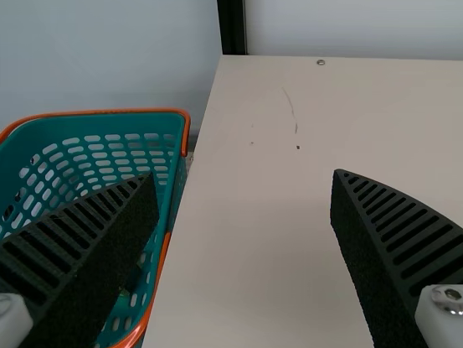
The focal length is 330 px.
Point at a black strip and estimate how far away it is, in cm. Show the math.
Pixel: (229, 15)
Edges: (218, 18), (244, 16)
Size in the image = √((244 - 218)² + (18 - 16)²) = 26 px
True size ≈ 4.0 cm
Depth = focal length × true size / size in the image = 330 × 4.0 / 26 = 50.8 cm
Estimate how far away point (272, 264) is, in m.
0.307
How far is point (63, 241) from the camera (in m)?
0.089
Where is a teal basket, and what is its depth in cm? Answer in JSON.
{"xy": [57, 158], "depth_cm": 54.8}
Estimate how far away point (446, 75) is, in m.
0.519
